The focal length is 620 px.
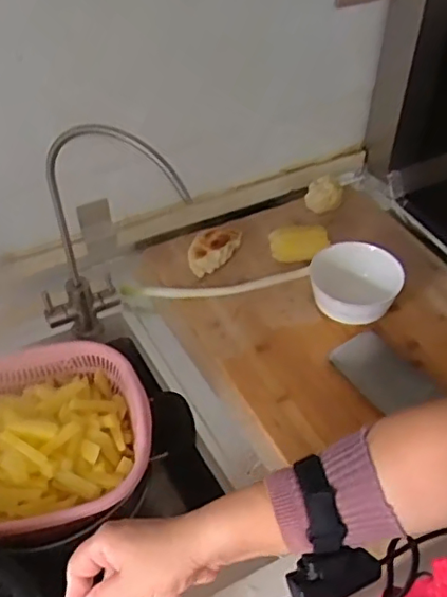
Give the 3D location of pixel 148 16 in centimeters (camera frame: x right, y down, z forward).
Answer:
(-9.8, -36.6, 90.5)

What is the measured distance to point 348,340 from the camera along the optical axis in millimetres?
818

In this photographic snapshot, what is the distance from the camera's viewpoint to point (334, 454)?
0.45m

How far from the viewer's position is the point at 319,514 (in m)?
0.43

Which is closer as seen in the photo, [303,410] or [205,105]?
[303,410]

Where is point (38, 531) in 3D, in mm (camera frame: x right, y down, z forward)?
(-194, 243, 630)

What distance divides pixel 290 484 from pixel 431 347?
1.430ft

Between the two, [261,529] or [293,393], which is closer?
[261,529]

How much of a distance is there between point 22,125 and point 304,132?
0.47 metres

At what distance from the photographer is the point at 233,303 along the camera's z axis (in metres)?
0.88

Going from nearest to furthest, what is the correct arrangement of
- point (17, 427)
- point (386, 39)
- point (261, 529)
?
point (261, 529) → point (17, 427) → point (386, 39)

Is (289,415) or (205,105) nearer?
(289,415)

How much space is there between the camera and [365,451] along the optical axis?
17.15 inches

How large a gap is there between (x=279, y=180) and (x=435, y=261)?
0.901ft

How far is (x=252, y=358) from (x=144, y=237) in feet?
0.96

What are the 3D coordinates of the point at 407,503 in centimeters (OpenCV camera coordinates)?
(13.9, 15.4, 44.7)

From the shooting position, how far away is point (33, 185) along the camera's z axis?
33.88 inches

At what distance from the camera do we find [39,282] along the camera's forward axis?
3.070 ft

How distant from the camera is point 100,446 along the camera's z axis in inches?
27.61

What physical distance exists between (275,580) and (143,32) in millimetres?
735

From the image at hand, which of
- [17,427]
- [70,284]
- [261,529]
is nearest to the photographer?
[261,529]

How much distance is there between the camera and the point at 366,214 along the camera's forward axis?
3.377ft

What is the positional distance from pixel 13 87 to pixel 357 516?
0.62 meters
